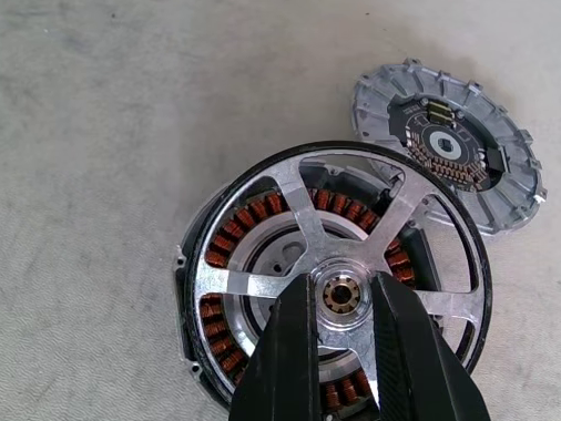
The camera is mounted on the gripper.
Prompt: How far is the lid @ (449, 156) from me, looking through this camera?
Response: 17.9 centimeters

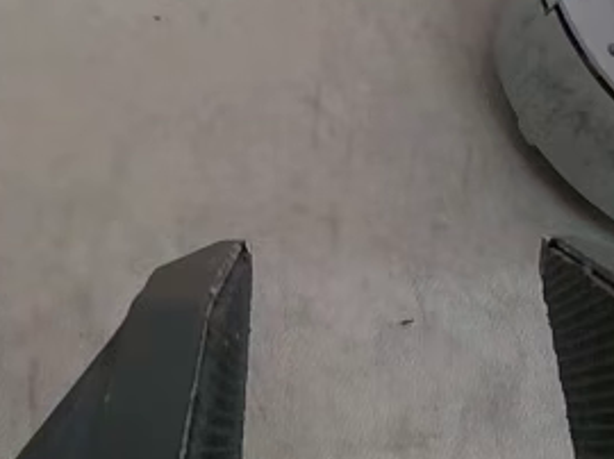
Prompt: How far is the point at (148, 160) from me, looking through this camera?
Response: 16.6 centimeters

